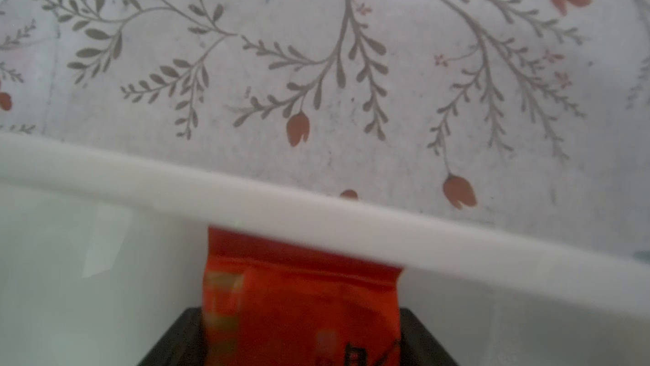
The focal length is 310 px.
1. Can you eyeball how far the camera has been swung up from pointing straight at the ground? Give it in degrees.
5
